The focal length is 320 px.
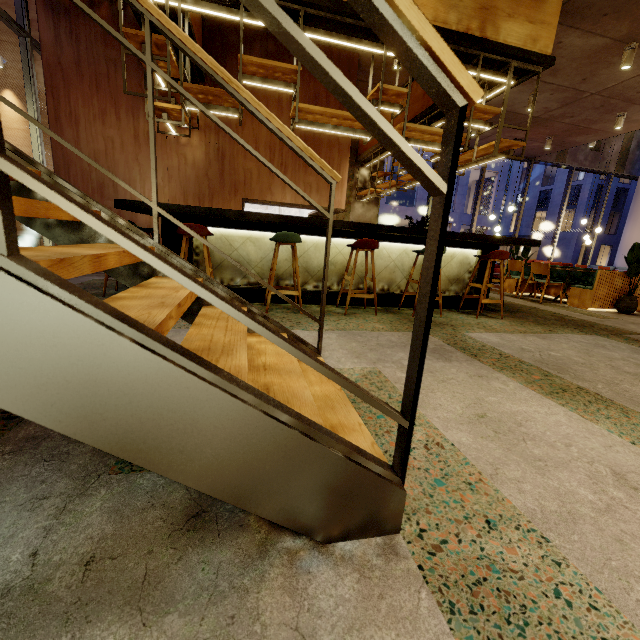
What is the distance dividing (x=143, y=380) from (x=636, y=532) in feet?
5.57

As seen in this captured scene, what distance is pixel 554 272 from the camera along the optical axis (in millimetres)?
8367

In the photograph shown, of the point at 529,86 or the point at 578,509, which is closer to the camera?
the point at 578,509

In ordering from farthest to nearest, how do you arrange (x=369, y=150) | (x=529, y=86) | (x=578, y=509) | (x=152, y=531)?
(x=369, y=150), (x=529, y=86), (x=578, y=509), (x=152, y=531)

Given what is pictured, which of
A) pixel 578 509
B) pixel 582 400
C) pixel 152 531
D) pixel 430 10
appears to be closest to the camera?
pixel 152 531

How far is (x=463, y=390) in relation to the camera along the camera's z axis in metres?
2.20

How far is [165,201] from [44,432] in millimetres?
5909

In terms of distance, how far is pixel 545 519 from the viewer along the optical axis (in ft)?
3.81

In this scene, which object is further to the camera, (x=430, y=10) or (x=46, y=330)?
(x=430, y=10)

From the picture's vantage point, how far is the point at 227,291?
1927mm

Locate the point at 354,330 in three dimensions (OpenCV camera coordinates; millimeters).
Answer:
(378, 115, 3502)

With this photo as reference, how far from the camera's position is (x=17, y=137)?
28.3ft

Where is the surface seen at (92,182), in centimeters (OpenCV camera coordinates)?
(-422, -255, 594)

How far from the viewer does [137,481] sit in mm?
1183

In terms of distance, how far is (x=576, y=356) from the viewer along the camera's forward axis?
3.20m

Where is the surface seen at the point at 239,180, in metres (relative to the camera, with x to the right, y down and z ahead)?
(-1.63, -2.82, 6.47)

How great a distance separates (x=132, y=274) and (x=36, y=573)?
1338mm

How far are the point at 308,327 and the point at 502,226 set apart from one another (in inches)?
2260

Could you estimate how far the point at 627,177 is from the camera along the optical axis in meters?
13.7

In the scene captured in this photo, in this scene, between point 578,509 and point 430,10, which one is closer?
point 578,509

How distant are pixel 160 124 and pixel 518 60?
5938 millimetres

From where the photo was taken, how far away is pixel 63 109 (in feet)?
18.3

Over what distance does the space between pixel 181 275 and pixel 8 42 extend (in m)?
12.7
